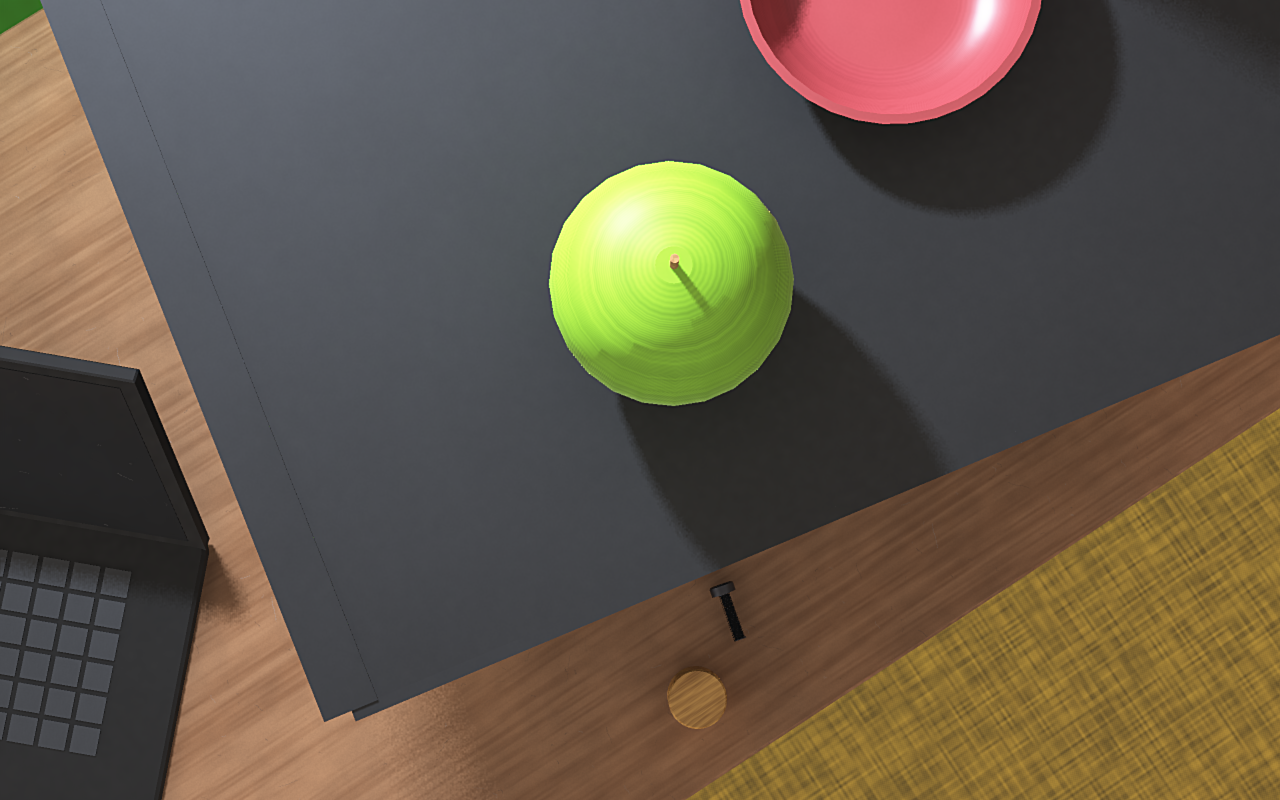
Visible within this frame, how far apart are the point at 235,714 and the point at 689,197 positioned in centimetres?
64.6

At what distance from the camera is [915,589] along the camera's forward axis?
3.275 feet

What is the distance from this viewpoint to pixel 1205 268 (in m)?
0.513

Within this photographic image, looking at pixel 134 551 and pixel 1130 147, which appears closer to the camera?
pixel 1130 147

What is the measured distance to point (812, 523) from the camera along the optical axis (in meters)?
0.506

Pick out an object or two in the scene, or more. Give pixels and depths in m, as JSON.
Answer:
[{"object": "bolt", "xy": [729, 608], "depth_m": 0.986}]

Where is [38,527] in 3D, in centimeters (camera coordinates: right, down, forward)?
(-36.4, 7.7, 98.8)

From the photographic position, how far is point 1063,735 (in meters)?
1.614

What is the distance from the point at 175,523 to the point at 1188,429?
615 millimetres

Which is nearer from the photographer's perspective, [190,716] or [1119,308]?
[1119,308]

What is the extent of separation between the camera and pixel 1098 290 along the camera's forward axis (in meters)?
0.513

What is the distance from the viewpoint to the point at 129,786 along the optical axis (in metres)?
0.975

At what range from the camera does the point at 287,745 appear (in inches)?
38.94

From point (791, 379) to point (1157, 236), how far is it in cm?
12.4

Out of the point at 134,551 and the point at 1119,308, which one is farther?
the point at 134,551

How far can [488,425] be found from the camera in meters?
0.509

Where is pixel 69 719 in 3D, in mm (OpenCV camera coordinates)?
(-342, 191, 978)

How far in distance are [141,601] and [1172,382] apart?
2.112ft
